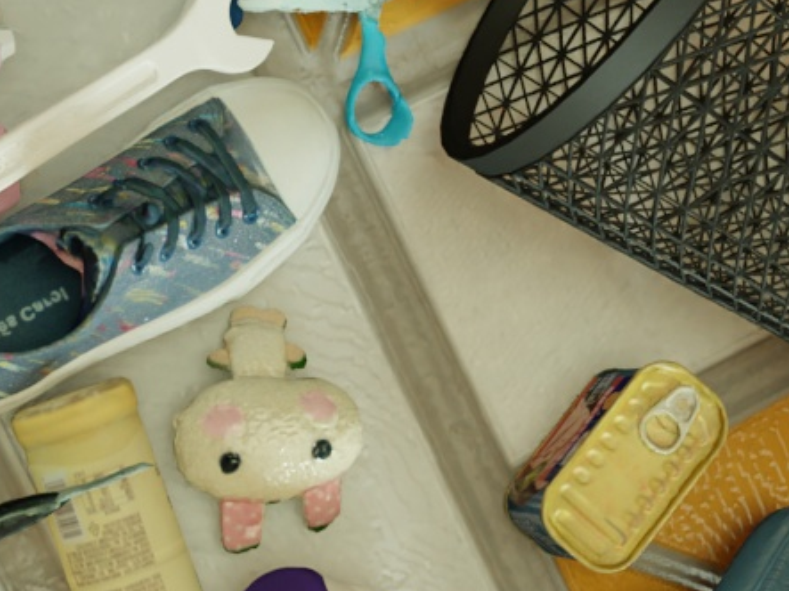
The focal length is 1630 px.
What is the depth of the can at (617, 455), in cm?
76.0
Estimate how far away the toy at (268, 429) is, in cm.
73.9
